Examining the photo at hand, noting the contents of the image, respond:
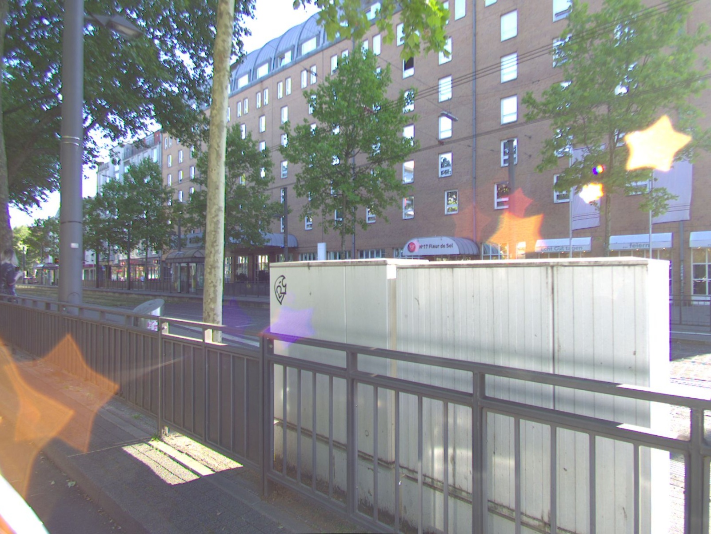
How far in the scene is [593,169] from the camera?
41.3 feet

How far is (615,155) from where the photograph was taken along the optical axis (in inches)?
546

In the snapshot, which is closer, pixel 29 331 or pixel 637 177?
pixel 29 331

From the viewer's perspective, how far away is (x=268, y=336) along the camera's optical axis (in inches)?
470

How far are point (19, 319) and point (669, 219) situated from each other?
2308cm

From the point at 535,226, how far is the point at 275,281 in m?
28.0

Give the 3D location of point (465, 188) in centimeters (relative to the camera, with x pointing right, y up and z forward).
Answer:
(781, 537, 3155)

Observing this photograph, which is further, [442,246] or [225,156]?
[442,246]

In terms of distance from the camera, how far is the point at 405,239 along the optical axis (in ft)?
115

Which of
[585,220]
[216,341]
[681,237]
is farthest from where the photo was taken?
[681,237]

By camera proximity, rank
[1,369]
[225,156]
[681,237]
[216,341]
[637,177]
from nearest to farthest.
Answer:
[225,156]
[1,369]
[216,341]
[637,177]
[681,237]

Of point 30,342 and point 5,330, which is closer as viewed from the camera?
point 30,342

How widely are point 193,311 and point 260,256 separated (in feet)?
89.4

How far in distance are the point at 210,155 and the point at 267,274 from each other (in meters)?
1.75

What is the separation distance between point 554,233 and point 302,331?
20.3 metres

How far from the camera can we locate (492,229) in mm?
30156

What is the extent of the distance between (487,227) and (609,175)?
1629 centimetres

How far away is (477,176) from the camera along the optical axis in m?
31.1

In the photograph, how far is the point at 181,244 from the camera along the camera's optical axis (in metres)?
40.7

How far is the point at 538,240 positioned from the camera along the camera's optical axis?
28.1m

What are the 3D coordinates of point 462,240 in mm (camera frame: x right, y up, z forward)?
(7331, 1760, 30447)

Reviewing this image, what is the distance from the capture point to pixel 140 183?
3830cm

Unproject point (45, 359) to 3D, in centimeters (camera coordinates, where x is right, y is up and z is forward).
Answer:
(-425, -123, 600)
